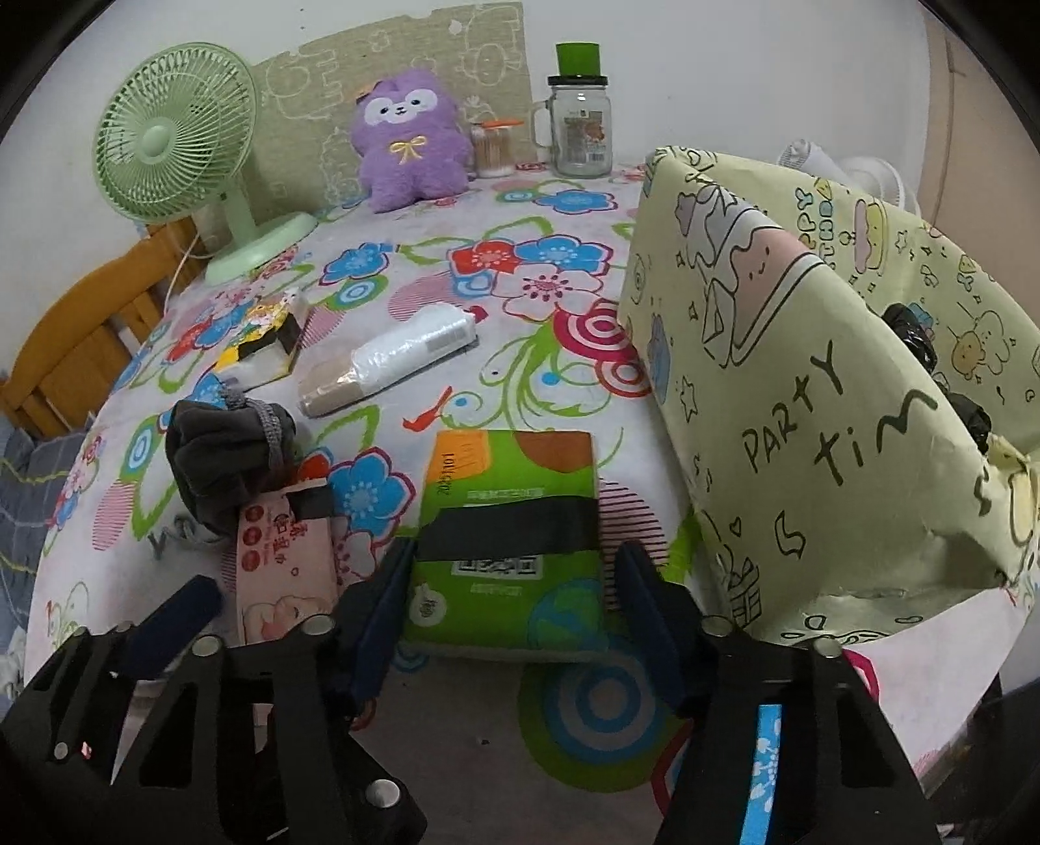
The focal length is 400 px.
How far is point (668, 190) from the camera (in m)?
0.097
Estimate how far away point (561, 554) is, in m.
0.103
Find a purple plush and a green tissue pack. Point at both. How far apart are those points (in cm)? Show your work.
Purple plush: pixel (406, 136), depth ≈ 34.5 cm
Green tissue pack: pixel (507, 511), depth ≈ 11.3 cm
Offset in the image plane ≈ 39.3 cm
Depth offset = 34.5 − 11.3 = 23.2 cm
Distance = √(offset in the image plane² + depth offset²) = √(39.3² + 23.2²) = 45.6 cm
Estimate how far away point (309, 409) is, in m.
0.176
